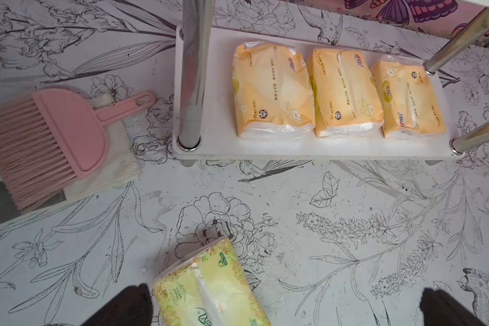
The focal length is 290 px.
The gripper needs to line up with the loose pack at pixel x=214, y=312; what side-to-side move does that take? [centimeters]
left by 8
Tell me the distance from the camera to the loose pack at pixel x=214, y=312. [centimeters]
32
